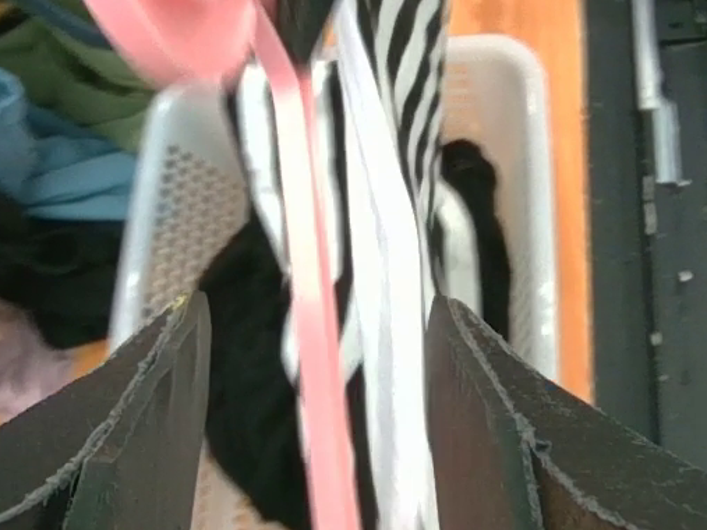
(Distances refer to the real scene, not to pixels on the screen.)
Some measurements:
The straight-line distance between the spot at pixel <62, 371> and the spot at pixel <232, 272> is 17.2 centimetres.
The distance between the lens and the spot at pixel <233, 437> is 58.0 centimetres.
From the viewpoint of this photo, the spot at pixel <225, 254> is 61.8 centimetres away.
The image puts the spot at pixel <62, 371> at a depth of 68.0 centimetres.
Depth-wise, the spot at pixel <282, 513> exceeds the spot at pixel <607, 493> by 48.6 centimetres.
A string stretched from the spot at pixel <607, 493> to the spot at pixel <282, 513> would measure 50.8 centimetres.
